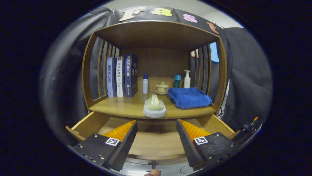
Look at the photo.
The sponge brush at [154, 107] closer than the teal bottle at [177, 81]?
Yes.
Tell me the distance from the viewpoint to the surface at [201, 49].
36.8 centimeters.
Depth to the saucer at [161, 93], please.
47.1 centimeters.
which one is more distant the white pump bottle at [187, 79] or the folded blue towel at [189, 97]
The white pump bottle.
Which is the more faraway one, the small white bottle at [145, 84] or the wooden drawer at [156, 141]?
The small white bottle.
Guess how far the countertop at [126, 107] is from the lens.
28.7 centimeters.
